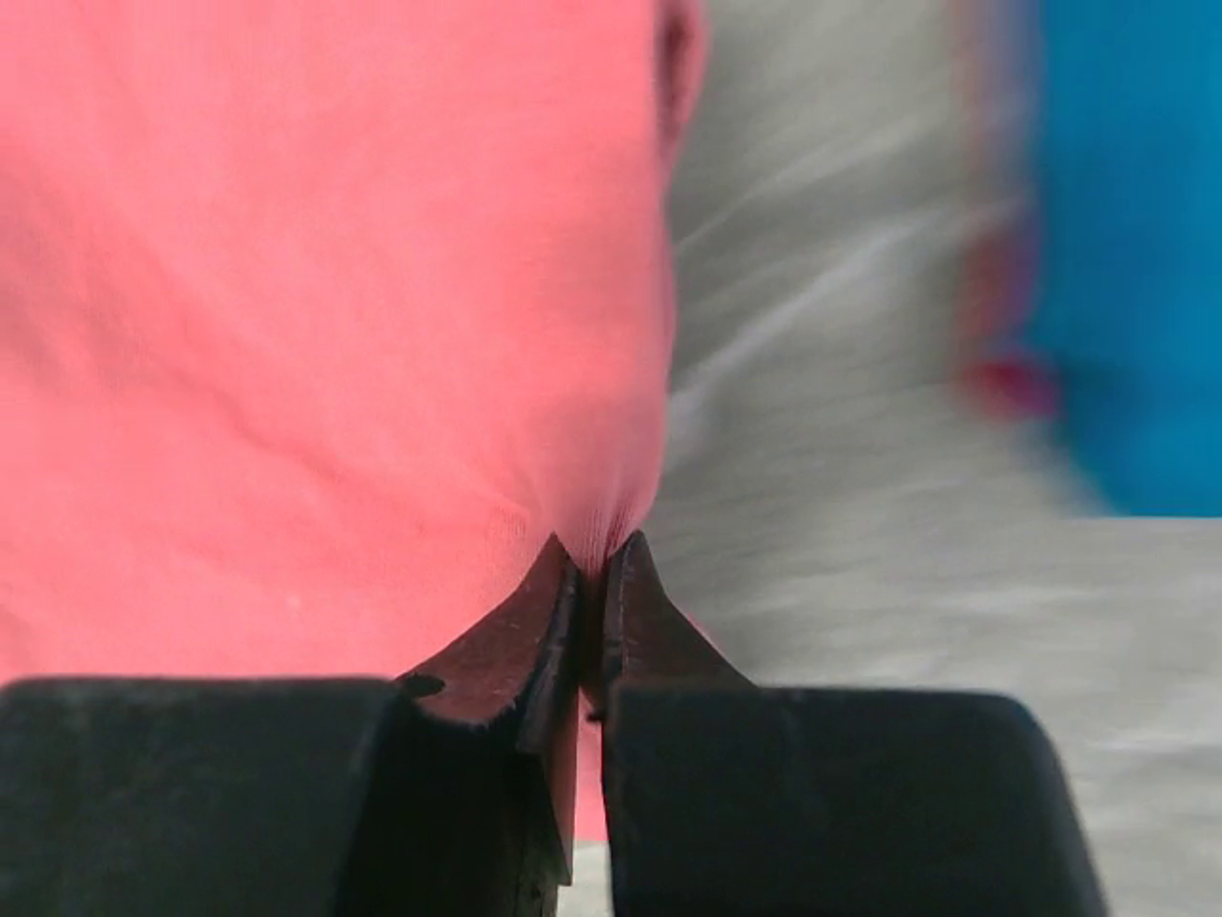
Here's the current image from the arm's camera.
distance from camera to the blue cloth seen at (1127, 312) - 0.152 meters
